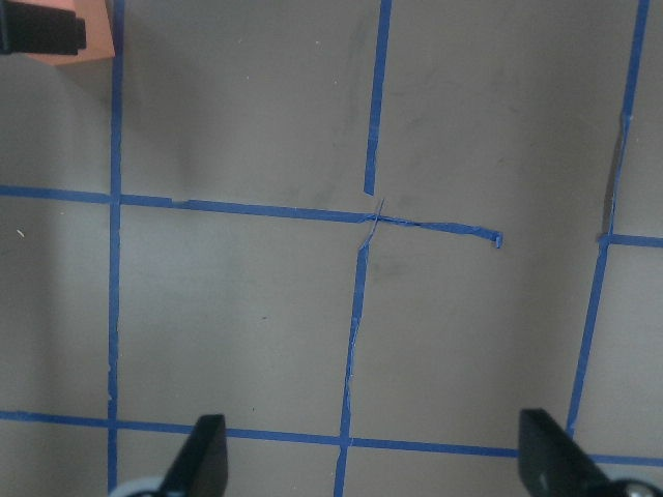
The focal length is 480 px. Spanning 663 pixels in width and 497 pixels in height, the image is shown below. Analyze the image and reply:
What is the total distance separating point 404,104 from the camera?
45.1cm

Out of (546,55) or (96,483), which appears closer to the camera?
(546,55)

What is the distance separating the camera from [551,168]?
0.461 m

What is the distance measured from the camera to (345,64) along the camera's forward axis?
0.445 meters

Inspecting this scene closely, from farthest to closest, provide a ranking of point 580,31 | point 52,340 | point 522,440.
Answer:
1. point 52,340
2. point 580,31
3. point 522,440

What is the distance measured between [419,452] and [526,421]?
0.409 metres

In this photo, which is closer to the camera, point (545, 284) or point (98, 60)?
point (98, 60)

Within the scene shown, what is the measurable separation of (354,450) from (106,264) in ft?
1.050

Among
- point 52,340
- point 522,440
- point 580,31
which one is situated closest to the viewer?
point 522,440

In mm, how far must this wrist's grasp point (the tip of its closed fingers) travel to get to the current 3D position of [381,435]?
376

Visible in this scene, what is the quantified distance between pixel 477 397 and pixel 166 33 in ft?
1.538

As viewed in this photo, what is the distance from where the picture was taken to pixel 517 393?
1.643 feet

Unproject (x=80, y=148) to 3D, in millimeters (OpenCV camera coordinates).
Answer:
(-241, -97, 458)

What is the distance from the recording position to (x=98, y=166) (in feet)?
1.510

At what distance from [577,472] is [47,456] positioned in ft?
1.854

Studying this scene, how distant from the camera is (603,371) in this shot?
497mm

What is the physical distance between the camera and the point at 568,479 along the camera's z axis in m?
0.114

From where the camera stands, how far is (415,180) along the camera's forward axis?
1.520 feet

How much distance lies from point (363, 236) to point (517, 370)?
0.698 feet

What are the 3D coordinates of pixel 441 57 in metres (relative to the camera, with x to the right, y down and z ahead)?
(0.101, -0.178, 0.444)

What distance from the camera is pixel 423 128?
45.5 centimetres

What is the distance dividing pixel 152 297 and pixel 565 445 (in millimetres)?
433

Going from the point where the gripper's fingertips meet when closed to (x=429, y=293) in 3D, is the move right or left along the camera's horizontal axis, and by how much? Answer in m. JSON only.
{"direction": "right", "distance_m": 0.085}

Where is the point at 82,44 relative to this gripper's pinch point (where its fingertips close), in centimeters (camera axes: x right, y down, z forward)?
(-18.1, -19.7, 16.2)

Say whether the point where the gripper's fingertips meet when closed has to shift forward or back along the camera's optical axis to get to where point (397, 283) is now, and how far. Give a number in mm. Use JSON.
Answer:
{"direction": "forward", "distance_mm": 320}

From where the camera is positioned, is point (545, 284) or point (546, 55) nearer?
point (546, 55)

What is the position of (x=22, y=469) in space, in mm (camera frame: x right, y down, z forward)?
(-334, 236, 513)
